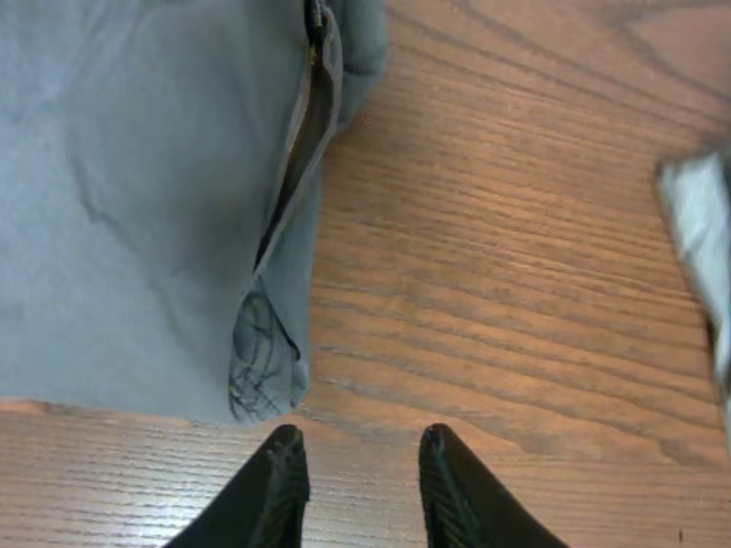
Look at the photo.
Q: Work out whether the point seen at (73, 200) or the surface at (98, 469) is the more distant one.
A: surface at (98, 469)
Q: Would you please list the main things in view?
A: Grey fabric item, wooden surface, black gripper fingers, pale blurry item at right edge
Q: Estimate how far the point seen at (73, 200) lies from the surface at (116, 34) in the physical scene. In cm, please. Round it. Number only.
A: 5
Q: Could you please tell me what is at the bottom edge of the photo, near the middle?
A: Two gripper fingers
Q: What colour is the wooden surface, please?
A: Brown
